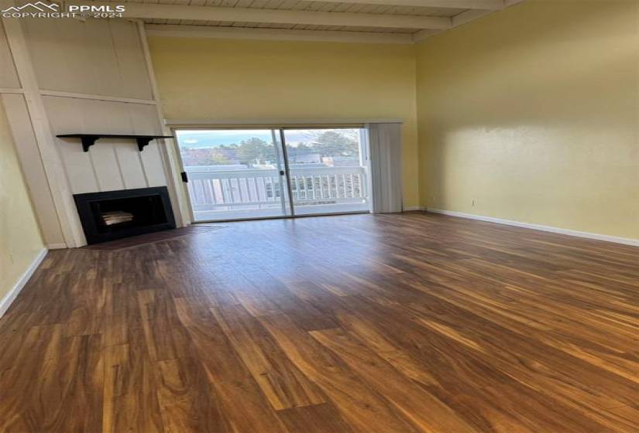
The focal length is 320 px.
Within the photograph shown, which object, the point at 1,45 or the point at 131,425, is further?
the point at 1,45

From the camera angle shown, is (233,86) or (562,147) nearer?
(562,147)

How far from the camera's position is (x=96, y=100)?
448 cm

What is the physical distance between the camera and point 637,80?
312 centimetres

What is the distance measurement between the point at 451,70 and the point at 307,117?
2.48 meters

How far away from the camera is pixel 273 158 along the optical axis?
5.91 m

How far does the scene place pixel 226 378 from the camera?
57.5 inches

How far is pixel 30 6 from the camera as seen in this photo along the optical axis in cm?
391

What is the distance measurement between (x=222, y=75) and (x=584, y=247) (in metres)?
5.41

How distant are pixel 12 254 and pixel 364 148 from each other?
519 centimetres

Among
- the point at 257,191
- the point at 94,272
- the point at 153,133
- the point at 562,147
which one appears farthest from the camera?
the point at 257,191

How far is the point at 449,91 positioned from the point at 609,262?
3560 millimetres

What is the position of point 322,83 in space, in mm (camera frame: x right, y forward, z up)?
(55, 5680, 2341)

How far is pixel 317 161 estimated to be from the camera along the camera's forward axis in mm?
6293

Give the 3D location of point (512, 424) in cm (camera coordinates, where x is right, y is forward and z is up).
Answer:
(68, 114, -74)

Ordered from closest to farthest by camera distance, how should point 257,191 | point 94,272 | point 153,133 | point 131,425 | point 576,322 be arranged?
point 131,425 < point 576,322 < point 94,272 < point 153,133 < point 257,191

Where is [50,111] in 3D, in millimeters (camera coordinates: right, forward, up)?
(-3408, 4086, 1331)

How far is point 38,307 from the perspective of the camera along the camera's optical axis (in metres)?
2.37

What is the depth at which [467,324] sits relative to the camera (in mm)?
1840

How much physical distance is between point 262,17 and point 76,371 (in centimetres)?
462

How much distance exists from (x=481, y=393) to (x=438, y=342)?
38cm

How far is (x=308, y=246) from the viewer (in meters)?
3.87

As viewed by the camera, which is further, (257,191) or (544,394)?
(257,191)
